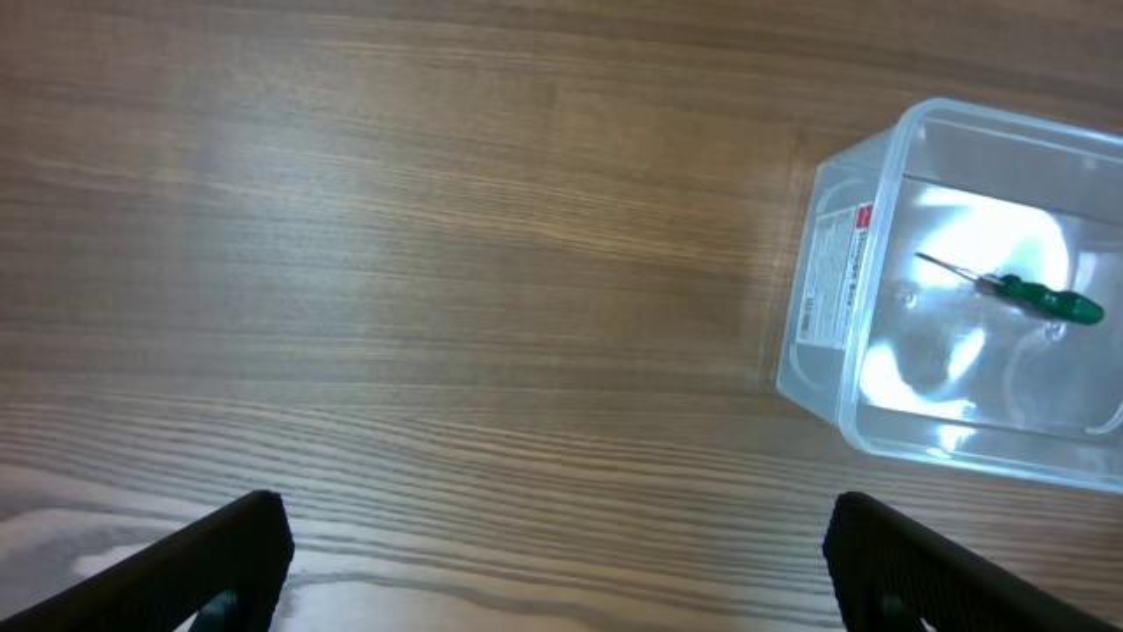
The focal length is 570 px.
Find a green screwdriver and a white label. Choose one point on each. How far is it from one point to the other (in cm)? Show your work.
Green screwdriver: pixel (1065, 306), depth: about 39.9 cm
White label: pixel (839, 237), depth: about 33.3 cm
Difference across the image: about 19.8 cm
Depth difference = 39.9 - 33.3 = 6.6 cm
Distance = sqrt(difference across the image^2 + depth difference^2) = sqrt(19.8^2 + 6.6^2) = 20.9 cm
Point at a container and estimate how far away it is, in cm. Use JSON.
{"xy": [960, 383], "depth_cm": 40.3}
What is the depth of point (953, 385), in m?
0.403
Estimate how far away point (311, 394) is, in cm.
35.7
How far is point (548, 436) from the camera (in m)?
0.374
